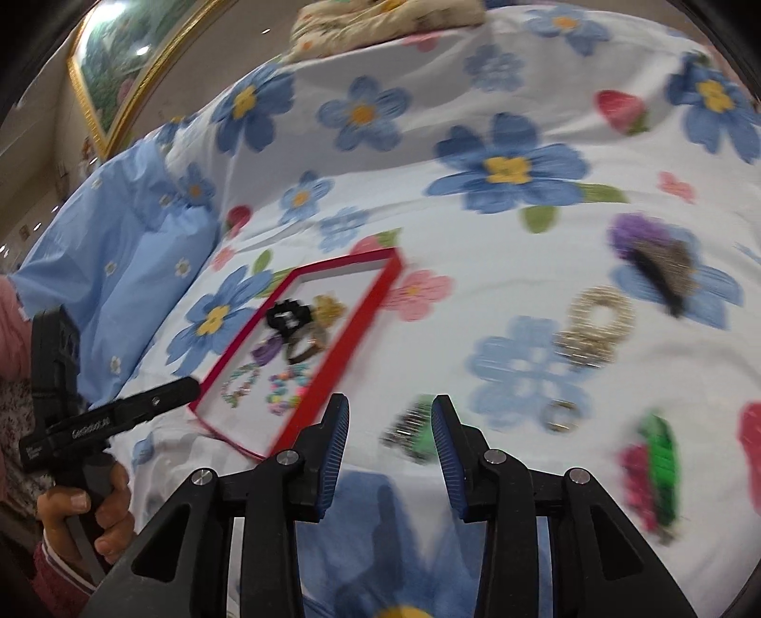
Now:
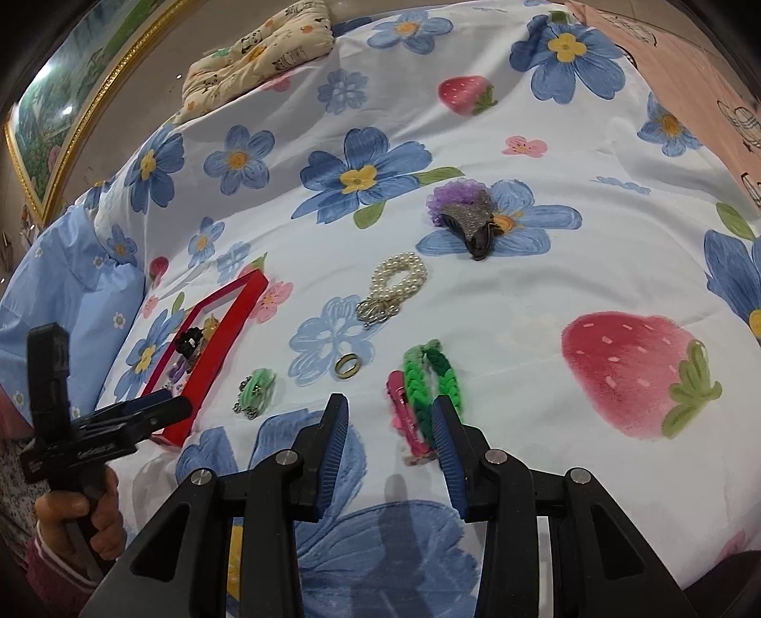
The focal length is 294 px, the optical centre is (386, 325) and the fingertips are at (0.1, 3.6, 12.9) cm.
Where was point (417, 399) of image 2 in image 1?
[663, 477]
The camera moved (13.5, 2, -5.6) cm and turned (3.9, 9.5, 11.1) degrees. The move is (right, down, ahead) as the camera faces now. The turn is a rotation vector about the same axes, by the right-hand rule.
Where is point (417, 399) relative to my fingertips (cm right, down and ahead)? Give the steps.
Same point in image 1: (663, 477)
Lens distortion: too large to triangulate
Depth by eye: about 16.5 cm
Right of the camera = (x - centre x) * depth / focal length = (417 - 386) * 16.5 / 294 = 1.7 cm
Down from the camera = (y - centre y) * depth / focal length = (399 - 325) * 16.5 / 294 = 4.2 cm
From the fingertips = (right, down, depth) - fingertips = (1.7, 4.2, 16.5) - (0.1, 3.6, 12.9) = (1.6, 0.6, 3.6) cm
Between the fingers? no
